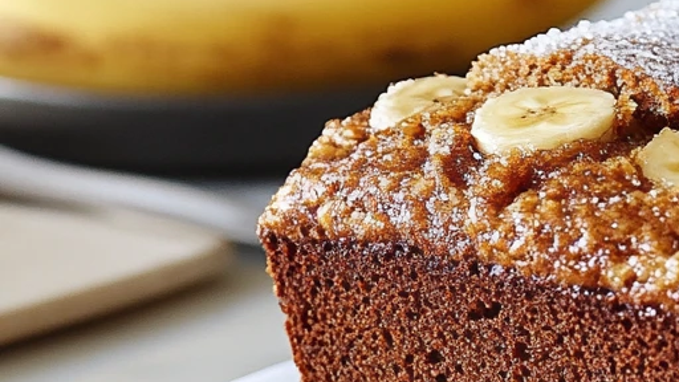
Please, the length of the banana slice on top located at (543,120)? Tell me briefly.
around 2.9 centimeters
